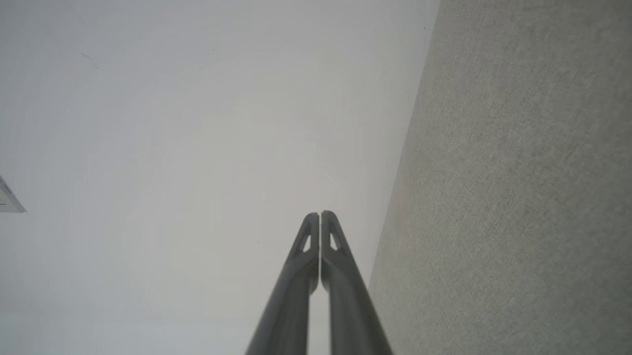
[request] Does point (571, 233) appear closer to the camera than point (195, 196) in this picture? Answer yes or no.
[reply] yes
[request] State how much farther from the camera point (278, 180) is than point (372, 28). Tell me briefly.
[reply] The extra depth of point (278, 180) over point (372, 28) is 10.9 cm.
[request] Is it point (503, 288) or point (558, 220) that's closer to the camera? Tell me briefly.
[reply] Checking point (503, 288) against point (558, 220), the one with less depth is point (558, 220).
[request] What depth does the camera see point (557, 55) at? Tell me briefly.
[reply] From the lens, point (557, 55) is about 13.5 cm away.
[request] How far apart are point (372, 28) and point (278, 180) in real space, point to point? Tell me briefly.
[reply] Point (372, 28) and point (278, 180) are 35.3 cm apart.
